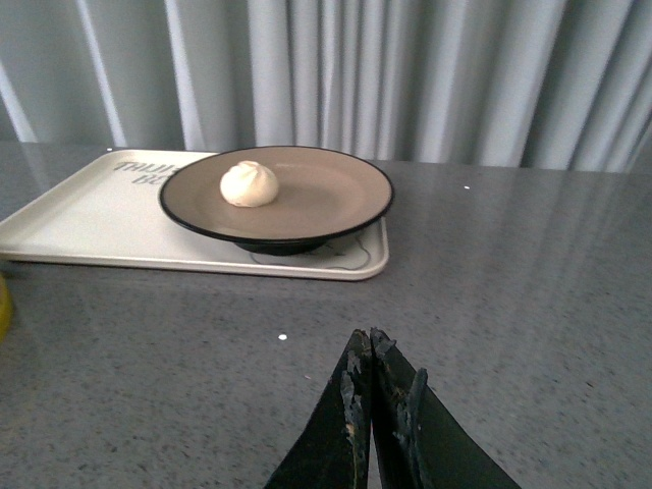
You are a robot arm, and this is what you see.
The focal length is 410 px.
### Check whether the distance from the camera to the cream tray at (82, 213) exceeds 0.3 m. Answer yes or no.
yes

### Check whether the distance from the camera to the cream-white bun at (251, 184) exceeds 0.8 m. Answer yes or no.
no

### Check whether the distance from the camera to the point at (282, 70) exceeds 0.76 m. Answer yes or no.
no

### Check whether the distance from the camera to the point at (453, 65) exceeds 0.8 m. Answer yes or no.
no

